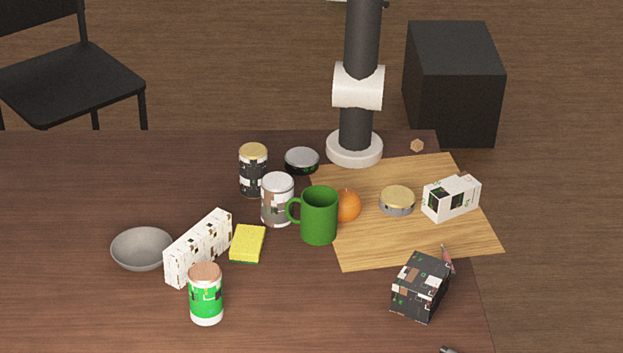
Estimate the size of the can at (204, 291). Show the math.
Physical size ~ 13.0 cm
Opposite edges: (203, 261), (207, 325)
Apparent size = sqrt((207 - 203)**2 + (325 - 261)**2) = 64 px
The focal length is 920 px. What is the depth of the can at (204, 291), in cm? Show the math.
Distance = focal length * physical size / apparent size = 920 * 13.0 / 64 = 186.9 cm
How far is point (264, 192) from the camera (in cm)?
202.8
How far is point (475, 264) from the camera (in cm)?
321.2
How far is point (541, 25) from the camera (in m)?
4.673
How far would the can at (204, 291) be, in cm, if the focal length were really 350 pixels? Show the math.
Distance = focal length * physical size / apparent size = 350 * 13.0 / 64 = 71.1 cm
